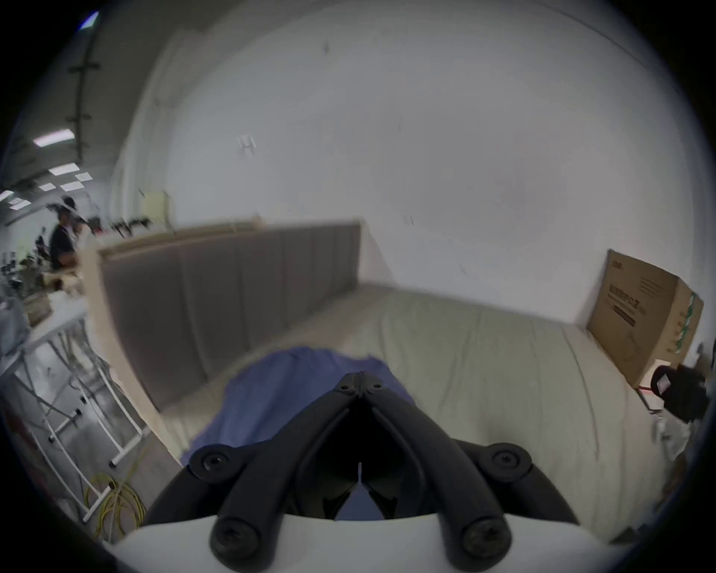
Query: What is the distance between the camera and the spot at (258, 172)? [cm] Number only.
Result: 138.4
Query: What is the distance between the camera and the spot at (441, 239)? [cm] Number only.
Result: 104.4
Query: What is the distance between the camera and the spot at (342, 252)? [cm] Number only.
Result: 97.2
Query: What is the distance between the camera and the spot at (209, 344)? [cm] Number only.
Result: 41.7
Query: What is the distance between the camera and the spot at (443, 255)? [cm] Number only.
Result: 106.3
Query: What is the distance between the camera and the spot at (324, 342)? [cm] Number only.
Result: 64.7
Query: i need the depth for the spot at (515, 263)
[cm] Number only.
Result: 90.9
